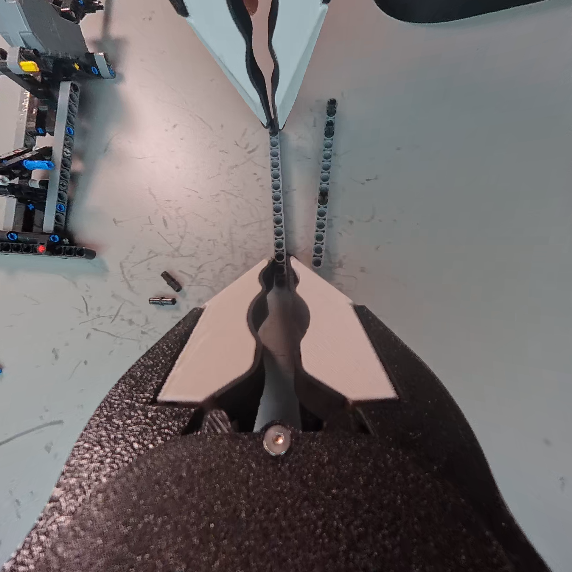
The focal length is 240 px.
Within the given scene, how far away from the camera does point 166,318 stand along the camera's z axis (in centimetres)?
15.6

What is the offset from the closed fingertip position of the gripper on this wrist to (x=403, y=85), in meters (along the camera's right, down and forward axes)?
(0.082, -0.126, 0.015)

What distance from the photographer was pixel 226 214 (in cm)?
16.5

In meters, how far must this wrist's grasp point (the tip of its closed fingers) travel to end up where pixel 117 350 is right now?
0.12

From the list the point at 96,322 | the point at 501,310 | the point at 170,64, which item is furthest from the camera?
the point at 170,64

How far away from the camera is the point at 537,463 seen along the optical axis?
12.1 cm

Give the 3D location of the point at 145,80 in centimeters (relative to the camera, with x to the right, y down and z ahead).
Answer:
(-11.3, -16.5, 19.3)

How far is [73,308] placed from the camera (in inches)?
6.44

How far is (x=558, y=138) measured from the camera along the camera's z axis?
5.89 inches

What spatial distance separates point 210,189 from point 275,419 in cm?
15.5

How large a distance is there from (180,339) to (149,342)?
92 millimetres

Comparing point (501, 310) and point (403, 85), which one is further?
point (403, 85)

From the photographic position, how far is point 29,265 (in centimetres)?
17.3

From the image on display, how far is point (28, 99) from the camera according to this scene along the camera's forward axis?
173mm

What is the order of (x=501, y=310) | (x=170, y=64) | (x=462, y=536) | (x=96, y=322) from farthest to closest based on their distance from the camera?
1. (x=170, y=64)
2. (x=96, y=322)
3. (x=501, y=310)
4. (x=462, y=536)

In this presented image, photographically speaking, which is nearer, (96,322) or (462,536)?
(462,536)

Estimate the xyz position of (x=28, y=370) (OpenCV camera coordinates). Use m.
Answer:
(-0.171, 0.056, 0.159)

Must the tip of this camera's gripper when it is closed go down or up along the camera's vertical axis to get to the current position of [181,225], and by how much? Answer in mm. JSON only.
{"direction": "up", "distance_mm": 28}

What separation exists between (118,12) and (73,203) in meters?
0.18

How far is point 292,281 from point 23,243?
184 millimetres

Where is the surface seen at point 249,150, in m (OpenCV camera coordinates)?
(-0.026, -0.097, 0.172)

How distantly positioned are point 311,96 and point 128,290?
189mm

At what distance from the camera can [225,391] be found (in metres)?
0.07

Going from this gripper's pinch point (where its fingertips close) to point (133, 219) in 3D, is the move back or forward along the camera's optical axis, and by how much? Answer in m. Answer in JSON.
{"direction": "forward", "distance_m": 0.019}

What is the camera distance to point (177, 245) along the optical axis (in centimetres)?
16.5

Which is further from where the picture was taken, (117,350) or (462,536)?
(117,350)

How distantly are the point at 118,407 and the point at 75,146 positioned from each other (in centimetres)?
22.6
